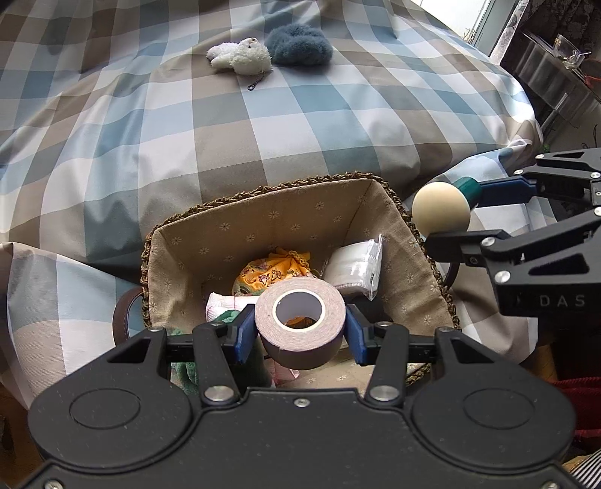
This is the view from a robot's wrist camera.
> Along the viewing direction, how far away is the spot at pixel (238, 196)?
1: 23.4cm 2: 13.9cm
1: 23.4cm
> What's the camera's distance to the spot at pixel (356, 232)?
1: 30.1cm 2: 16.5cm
1: 30.1cm
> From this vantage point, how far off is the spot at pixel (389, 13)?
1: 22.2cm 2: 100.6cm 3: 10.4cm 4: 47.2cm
4: 47.2cm
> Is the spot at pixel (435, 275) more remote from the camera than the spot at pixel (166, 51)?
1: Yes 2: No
2: No
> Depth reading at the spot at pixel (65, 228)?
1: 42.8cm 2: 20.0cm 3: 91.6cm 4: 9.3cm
2: 20.0cm
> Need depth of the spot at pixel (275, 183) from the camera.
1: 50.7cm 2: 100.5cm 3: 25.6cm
3: 25.6cm
